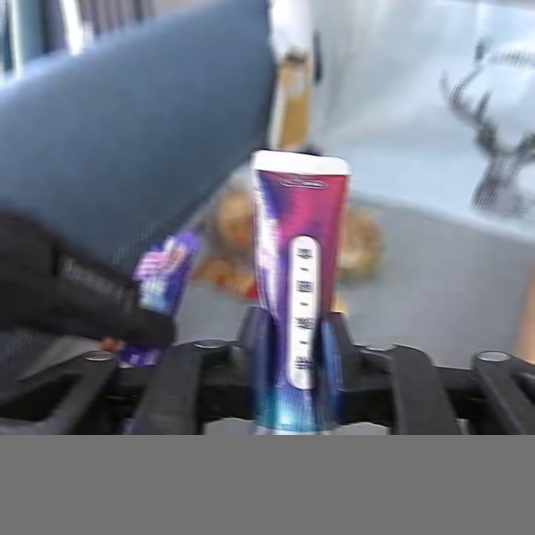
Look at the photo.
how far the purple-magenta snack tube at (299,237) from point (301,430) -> 47 mm.
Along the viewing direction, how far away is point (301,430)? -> 116 mm.
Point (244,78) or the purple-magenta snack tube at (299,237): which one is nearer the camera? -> The purple-magenta snack tube at (299,237).
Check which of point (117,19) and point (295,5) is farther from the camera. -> Point (117,19).
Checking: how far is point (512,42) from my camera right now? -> 508 mm.
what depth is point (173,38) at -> 483 mm.
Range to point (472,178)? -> 523 mm.
